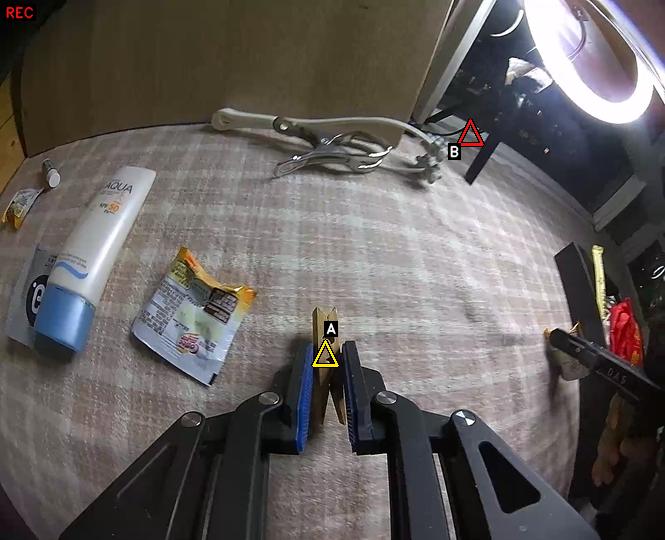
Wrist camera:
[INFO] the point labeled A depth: 11.6 cm
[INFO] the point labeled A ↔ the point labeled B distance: 46.9 cm
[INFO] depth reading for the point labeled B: 35.7 cm
